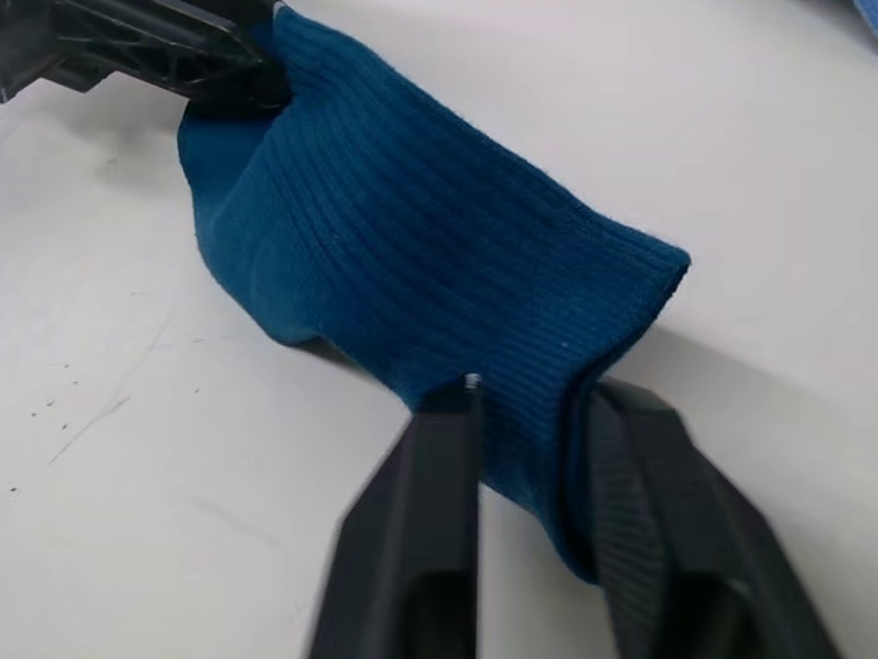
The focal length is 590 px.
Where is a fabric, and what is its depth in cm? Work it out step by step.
Pixel: (368, 226)
Edges: (369, 370), (529, 163)
Apparent span = sqrt((529 - 369)^2 + (370 - 163)^2) = 262 px
Actual span: about 5.0 cm
Depth = focal length * actual span / apparent span = 590 * 5.0 / 262 = 11.3 cm
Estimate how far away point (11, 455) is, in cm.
14.0
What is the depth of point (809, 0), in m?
0.18
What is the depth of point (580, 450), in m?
0.09
